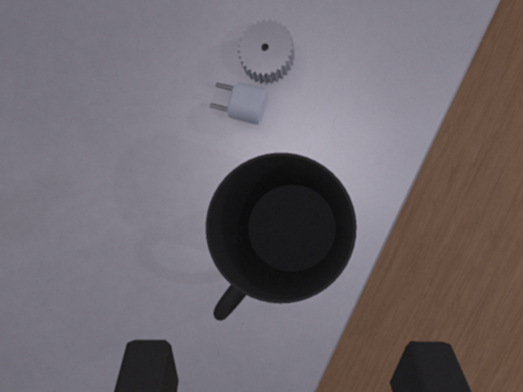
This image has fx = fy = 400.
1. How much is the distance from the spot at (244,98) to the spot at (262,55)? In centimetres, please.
3.9 cm
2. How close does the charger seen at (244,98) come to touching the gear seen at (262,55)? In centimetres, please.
0.7 cm
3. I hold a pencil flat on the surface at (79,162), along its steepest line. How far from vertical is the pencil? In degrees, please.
90°
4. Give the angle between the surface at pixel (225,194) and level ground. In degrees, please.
89°
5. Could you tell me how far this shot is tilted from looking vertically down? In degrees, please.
9°
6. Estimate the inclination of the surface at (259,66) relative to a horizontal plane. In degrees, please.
0°
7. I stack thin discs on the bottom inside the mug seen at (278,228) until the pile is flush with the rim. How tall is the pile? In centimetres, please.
11.5 cm
